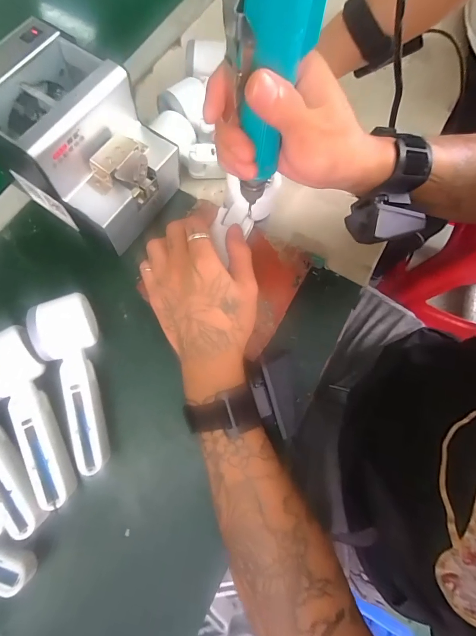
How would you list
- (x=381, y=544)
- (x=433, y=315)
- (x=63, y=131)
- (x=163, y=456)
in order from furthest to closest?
1. (x=433, y=315)
2. (x=381, y=544)
3. (x=163, y=456)
4. (x=63, y=131)

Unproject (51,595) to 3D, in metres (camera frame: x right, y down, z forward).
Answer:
(-0.171, 0.243, 0.324)

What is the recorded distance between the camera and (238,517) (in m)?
0.281

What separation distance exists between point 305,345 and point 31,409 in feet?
1.398

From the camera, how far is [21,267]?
0.366m

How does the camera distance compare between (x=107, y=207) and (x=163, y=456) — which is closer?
(x=107, y=207)

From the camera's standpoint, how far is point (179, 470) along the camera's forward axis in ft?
1.183

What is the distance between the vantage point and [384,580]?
432 millimetres

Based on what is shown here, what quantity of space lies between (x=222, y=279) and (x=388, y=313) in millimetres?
360

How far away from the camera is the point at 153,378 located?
1.269ft

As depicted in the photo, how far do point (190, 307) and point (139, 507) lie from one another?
202 mm

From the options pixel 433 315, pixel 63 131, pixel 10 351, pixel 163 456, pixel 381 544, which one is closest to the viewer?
pixel 63 131

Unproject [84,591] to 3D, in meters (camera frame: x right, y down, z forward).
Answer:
(-0.143, 0.241, 0.330)

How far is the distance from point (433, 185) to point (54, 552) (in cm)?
47.4

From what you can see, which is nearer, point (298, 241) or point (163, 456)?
point (163, 456)

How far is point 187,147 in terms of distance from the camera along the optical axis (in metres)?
0.380

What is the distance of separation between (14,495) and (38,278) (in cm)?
21.5

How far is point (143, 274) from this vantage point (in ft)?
1.090

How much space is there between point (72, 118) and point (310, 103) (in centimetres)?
20.4

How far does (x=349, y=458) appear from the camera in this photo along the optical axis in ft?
1.432

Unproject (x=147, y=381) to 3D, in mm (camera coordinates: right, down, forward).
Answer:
(-105, 65, 384)

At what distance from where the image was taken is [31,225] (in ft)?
1.242

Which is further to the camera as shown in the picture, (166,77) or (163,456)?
(166,77)
